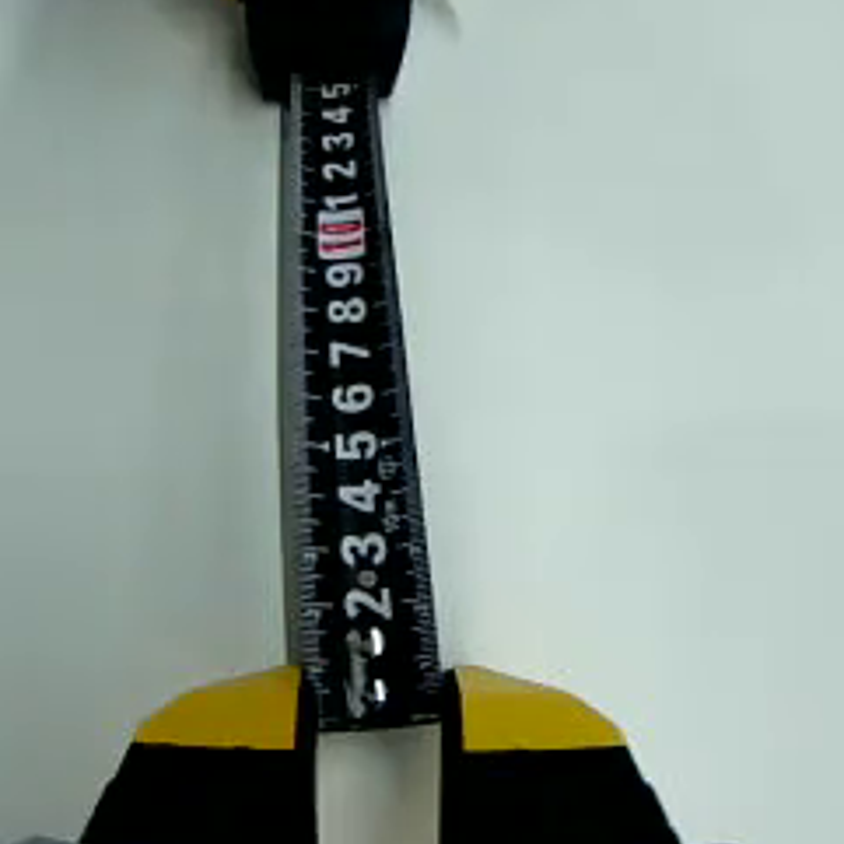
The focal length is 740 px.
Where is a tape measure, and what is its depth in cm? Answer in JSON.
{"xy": [369, 660], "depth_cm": 11.3}
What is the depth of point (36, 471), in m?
0.146
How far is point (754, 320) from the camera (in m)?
0.173
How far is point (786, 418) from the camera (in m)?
0.159
